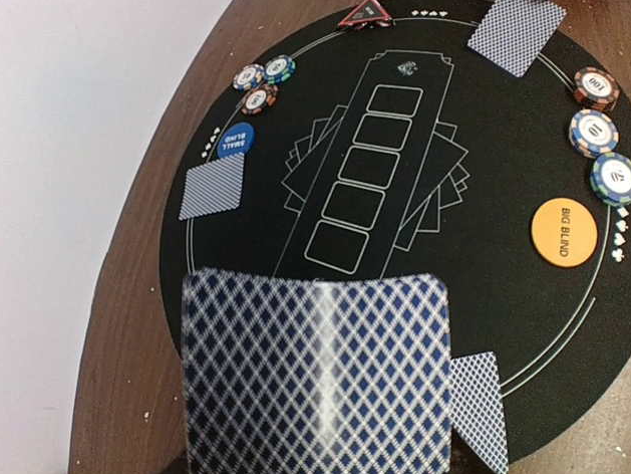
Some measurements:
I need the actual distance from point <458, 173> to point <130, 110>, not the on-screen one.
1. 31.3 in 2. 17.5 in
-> 2.
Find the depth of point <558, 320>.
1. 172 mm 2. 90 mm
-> 1.
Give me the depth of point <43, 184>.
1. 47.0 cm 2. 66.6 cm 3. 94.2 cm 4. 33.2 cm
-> 4.
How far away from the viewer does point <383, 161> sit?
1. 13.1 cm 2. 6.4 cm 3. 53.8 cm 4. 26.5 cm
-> 4.
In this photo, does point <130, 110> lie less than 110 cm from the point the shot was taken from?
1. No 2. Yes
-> 2.
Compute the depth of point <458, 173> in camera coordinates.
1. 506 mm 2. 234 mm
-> 2.
